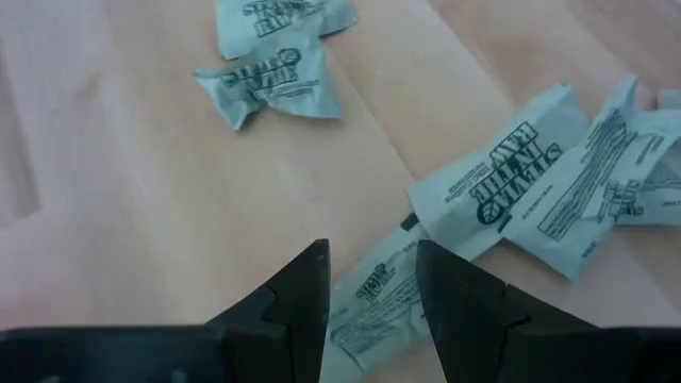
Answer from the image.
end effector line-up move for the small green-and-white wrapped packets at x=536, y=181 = right: 5.0 cm and up: 2.3 cm
